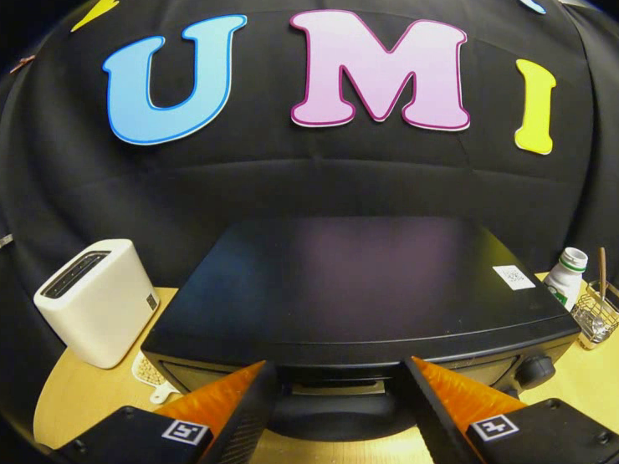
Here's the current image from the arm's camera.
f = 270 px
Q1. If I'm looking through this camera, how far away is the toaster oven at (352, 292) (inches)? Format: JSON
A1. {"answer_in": 7.5}

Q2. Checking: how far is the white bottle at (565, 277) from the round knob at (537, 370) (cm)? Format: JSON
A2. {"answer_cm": 17.9}

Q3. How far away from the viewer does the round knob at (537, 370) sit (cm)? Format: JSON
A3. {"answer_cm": 12.2}

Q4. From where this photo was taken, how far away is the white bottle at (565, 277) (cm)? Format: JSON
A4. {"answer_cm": 21.8}

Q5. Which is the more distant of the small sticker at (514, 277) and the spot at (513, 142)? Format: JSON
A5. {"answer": "spot at (513, 142)"}

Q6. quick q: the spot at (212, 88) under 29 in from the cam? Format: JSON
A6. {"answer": true}

